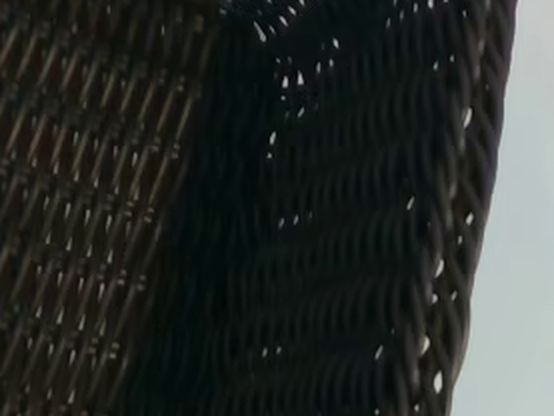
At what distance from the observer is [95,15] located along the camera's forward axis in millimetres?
364

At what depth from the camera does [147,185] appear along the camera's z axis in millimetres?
355

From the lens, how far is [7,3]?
0.354m

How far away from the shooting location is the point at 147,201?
0.353 m

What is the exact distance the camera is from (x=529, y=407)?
343 millimetres

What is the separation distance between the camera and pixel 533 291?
35.3cm

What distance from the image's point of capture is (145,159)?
0.357 metres

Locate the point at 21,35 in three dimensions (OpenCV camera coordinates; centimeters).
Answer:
(-8.0, -5.5, 35.3)

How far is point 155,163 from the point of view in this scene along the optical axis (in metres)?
0.358

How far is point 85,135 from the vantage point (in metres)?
0.352
